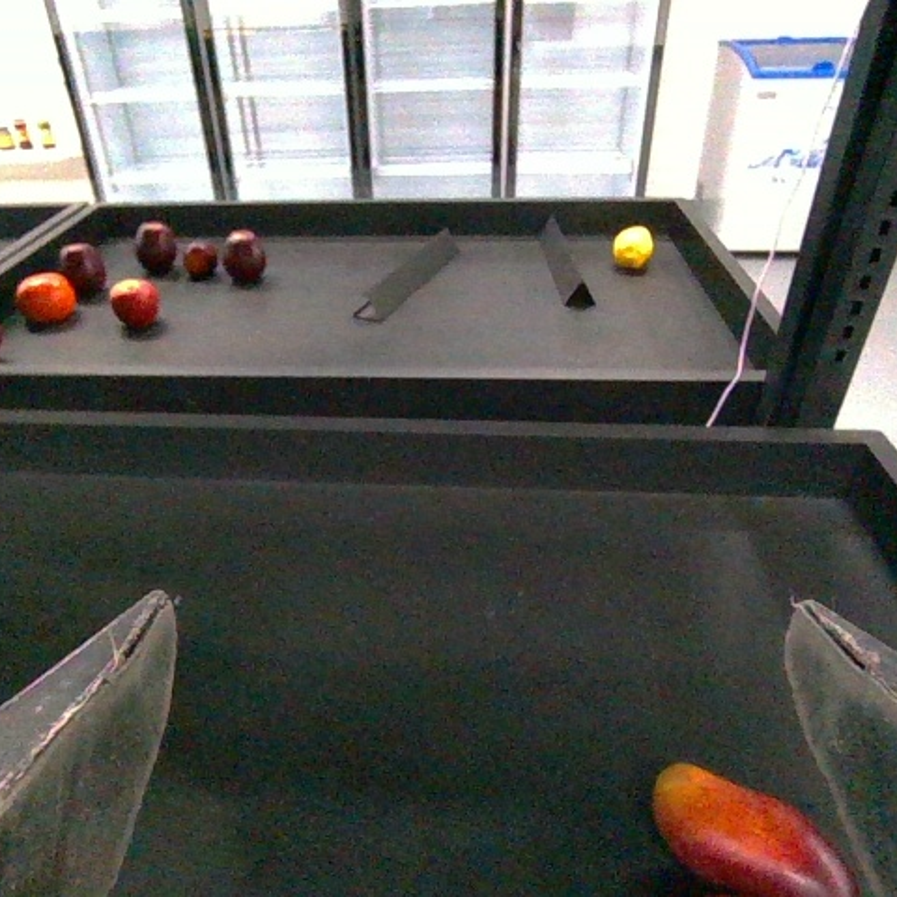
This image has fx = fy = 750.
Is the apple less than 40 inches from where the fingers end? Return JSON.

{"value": true}

